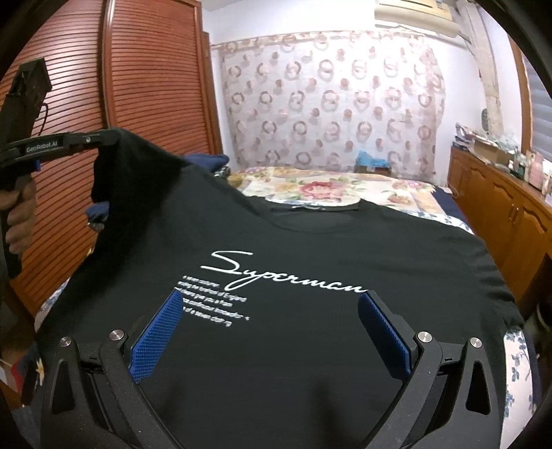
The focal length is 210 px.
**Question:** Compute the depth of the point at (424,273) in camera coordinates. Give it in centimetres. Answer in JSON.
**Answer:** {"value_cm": 20.0}

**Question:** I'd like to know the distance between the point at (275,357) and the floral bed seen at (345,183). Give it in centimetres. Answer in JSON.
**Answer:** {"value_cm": 122.3}

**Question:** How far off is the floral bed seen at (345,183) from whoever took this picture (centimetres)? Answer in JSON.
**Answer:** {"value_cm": 122.0}

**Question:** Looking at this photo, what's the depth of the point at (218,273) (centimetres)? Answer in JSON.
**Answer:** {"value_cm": 24.5}

